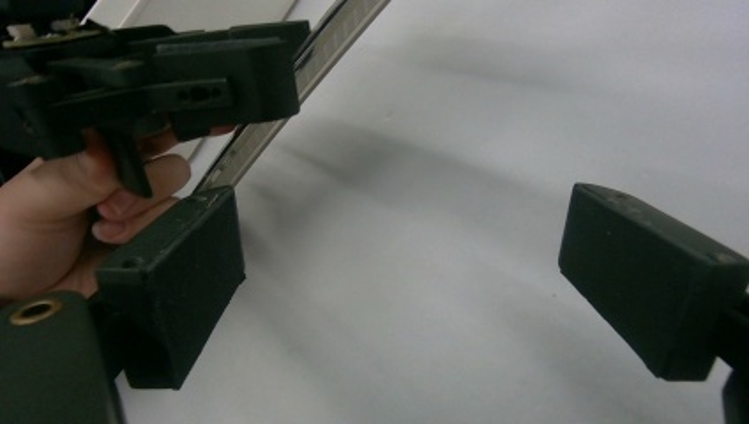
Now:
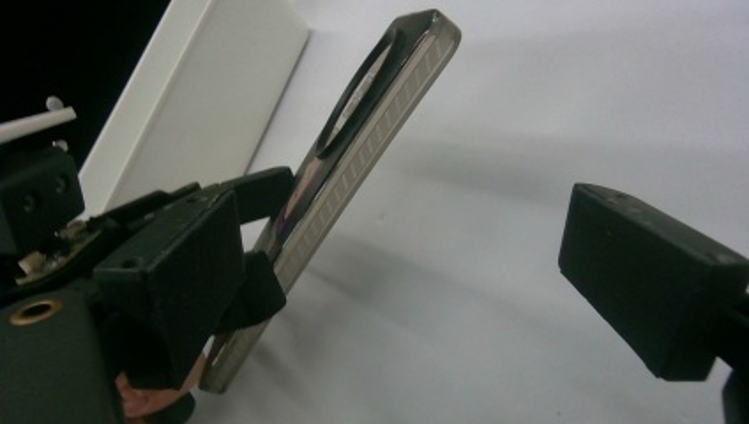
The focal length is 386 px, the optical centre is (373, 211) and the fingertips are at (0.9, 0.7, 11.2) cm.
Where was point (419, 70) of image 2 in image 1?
out of view
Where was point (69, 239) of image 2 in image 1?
[65, 30]
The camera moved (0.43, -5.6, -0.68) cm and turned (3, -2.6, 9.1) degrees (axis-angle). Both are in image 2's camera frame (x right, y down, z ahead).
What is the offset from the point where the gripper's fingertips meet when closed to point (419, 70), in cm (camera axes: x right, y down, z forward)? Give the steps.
Match in image 1: out of view, so can't triangulate
Depth ≈ 13.1 cm
Right of the camera = (x − centre x) × depth / focal length = (419 − 373) × 13.1 / 386 = 1.6 cm
Down from the camera = (y − centre y) × depth / focal length = (70 − 211) × 13.1 / 386 = -4.8 cm
Offset = (right, down, depth) − fingertips = (1.6, -4.8, 13.1) − (0.9, 0.7, 11.2) = (0.7, -5.5, 1.9) cm
Between the fingers? no
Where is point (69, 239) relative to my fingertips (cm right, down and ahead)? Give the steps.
Match in image 1: (65, 30)
Lens distortion: small
Without the rotation = (65, 30) rotated by (-3, 2.6, -9.1) degrees = (77, 106)
Disparity in y = 106 − 239 = -133 px
Pixels from centre = 106 − 211 = -105 px
Depth = (focal length × move down − pixels from centre × move ahead) / disparity = (386 × (-5.6) − (-105) × (-0.68)) / (-133) = (-2161.6 − 71.4) / (-133) = -2233 / (-133) = 16.8 cm
Right of the camera ≈ -13.4 cm
Down from the camera ≈ 1.2 cm
Offset = (right, down, depth) − fingertips = (-13.4, 1.2, 16.8) − (0.9, 0.7, 11.2) = (-14.3, 0.5, 5.6) cm
Between the fingers? no
